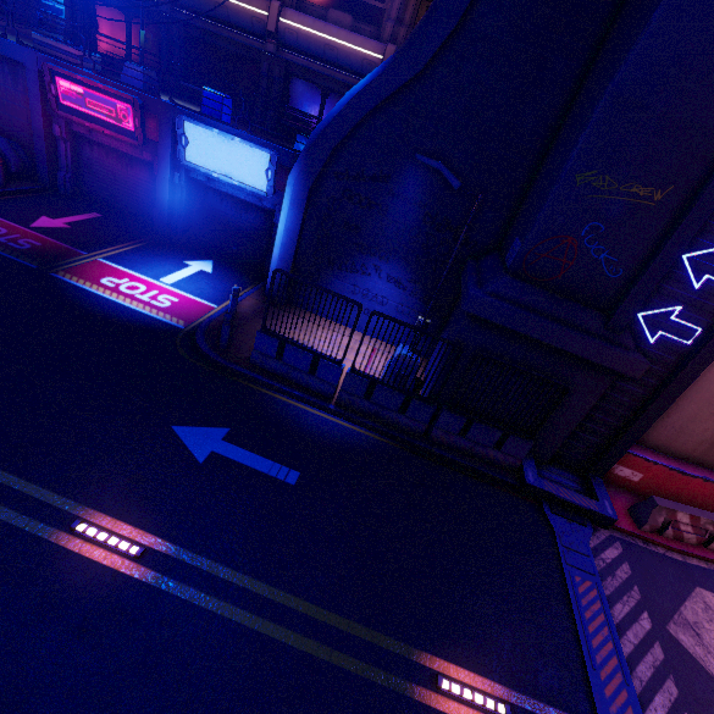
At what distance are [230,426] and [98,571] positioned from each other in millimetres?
3613

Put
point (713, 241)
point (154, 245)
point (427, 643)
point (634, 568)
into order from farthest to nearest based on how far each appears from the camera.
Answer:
point (154, 245), point (634, 568), point (713, 241), point (427, 643)

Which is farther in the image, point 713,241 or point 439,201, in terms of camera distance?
point 439,201

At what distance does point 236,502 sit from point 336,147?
9946 mm

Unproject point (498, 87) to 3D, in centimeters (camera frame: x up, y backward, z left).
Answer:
(700, -1005, -368)

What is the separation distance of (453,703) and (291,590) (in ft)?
9.71

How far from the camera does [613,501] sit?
10.8 meters

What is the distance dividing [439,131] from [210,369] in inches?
357

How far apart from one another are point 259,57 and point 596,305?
18.2 meters

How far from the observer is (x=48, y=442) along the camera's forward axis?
7402mm

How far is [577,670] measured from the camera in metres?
6.79

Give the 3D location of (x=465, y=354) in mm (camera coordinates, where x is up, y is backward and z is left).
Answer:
(67, -10028, -2817)

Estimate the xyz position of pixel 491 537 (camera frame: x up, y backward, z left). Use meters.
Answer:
(-4.02, -8.62, -3.00)

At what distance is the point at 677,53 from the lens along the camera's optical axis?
260 inches

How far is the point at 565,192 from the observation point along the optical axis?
8233mm

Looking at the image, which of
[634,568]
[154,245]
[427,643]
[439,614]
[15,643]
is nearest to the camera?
[15,643]

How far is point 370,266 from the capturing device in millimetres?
13074

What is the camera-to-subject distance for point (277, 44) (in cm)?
1681

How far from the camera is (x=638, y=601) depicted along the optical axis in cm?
840

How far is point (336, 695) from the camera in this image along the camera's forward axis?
18.2 feet

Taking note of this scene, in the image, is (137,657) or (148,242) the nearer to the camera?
(137,657)

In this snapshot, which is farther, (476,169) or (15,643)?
(476,169)

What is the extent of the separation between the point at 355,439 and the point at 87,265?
10.4 m
